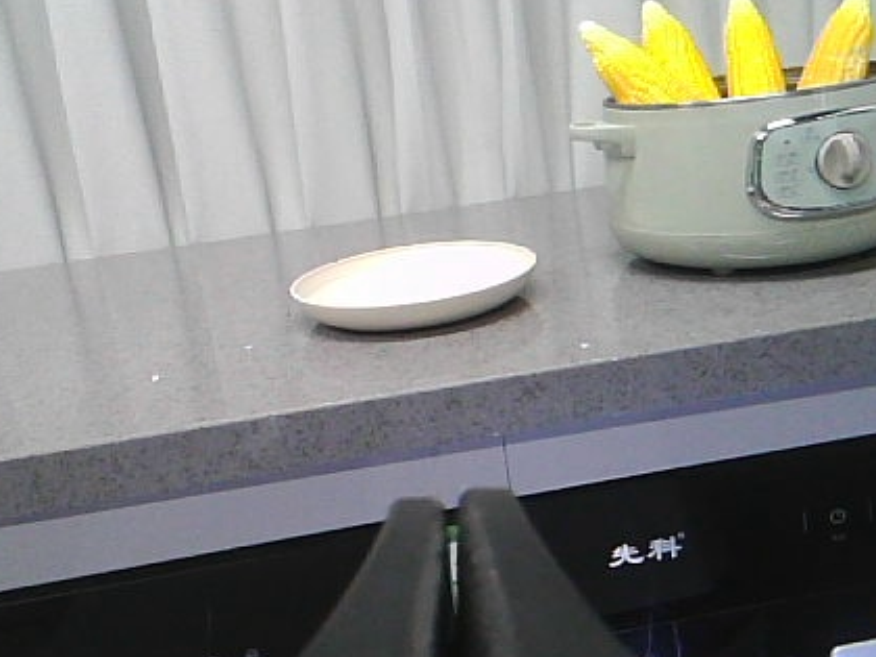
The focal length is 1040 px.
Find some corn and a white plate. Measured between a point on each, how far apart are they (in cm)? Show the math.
Corn: at (841, 49), depth ≈ 85.1 cm
White plate: at (374, 284), depth ≈ 87.9 cm
Gap in the image plane ≈ 42.7 cm
Depth gap = 87.9 − 85.1 = 2.8 cm
Straight-line distance = √(gap in the image plane² + depth gap²) = √(42.7² + 2.8²) = 42.8 cm
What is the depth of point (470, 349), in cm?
70.7
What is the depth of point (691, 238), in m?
0.778
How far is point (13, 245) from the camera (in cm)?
122.2
